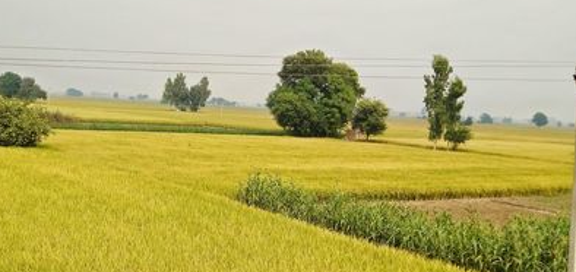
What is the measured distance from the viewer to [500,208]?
2578 centimetres

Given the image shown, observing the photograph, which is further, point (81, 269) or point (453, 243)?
point (453, 243)

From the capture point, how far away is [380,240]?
1582cm

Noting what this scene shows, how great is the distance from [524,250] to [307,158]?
3261cm

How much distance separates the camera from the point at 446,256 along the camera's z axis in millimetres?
13695

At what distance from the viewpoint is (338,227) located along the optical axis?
1725 cm

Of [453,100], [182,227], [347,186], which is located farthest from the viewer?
[453,100]

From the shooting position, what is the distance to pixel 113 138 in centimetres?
5536

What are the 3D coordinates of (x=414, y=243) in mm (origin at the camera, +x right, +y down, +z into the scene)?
(3166, 2711, 14703)

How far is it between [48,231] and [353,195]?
1577cm

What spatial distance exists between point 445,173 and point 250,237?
88.0 feet

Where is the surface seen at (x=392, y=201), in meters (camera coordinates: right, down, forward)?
(4.70, 2.95, 26.35)

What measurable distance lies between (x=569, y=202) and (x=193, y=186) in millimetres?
18318

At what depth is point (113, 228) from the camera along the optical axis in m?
13.4

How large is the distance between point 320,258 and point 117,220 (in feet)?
19.4

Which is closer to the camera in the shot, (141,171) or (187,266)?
(187,266)

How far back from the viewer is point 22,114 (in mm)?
39247

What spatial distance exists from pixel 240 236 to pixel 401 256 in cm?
372

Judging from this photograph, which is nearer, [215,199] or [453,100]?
[215,199]

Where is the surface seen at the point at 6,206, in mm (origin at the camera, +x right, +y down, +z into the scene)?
(-7947, 2007, 15560)

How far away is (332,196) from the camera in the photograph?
62.9ft

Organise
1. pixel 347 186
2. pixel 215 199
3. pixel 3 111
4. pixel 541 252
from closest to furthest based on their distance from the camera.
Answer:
pixel 541 252, pixel 215 199, pixel 347 186, pixel 3 111

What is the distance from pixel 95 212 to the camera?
1552 centimetres
